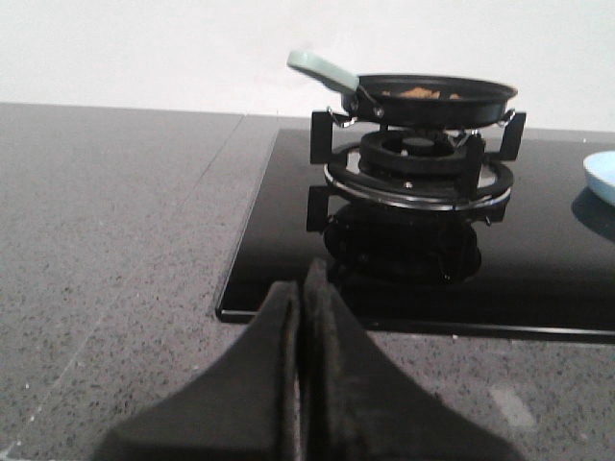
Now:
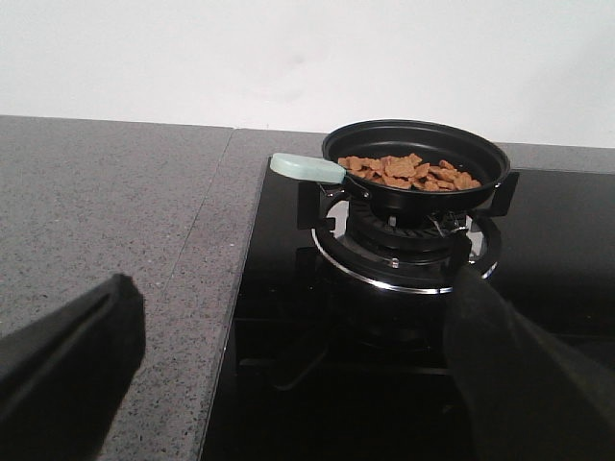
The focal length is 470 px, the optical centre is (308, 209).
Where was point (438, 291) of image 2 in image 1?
[453, 208]
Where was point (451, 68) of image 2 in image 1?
[453, 52]
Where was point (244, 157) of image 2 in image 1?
[255, 131]
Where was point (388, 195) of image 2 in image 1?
[402, 107]
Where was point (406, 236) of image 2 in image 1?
[420, 159]
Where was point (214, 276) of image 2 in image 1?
[229, 200]
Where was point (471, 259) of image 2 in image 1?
[483, 189]
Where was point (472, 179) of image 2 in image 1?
hidden
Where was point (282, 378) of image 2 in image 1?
[299, 260]
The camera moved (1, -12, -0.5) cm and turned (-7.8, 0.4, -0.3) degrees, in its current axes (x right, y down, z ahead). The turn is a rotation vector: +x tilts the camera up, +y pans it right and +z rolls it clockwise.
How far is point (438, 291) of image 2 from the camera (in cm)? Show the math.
Same point in image 1: (453, 208)
Lens distortion: small
With the camera's turn undone = (453, 208) rotated by (7.8, -0.4, 0.3) degrees = (451, 144)
Parallax in y = 144 − 291 = -147 px
Pixels from centre = 144 − 209 = -65 px
Depth = (focal length × move down − pixels from centre × move ahead) / parallax = (470 × (-12) − (-65) × (-0.5)) / (-147) = (-5640 − 32.5) / (-147) = -5672.5 / (-147) = 38.6 cm
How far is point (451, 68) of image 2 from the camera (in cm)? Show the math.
Same point in image 1: (453, 52)
Lens distortion: small
With the camera's turn undone = (453, 52) rotated by (7.8, -0.4, 0.3) degrees = (459, -22)
Parallax in y = -22 − 68 = -90 px
Pixels from centre = -22 − 209 = -231 px
Depth = (focal length × move down − pixels from centre × move ahead) / parallax = (470 × (-12) − (-231) × (-0.5)) / (-90) = (-5640 − 115.5) / (-90) = -5755.5 / (-90) = 64.0 cm
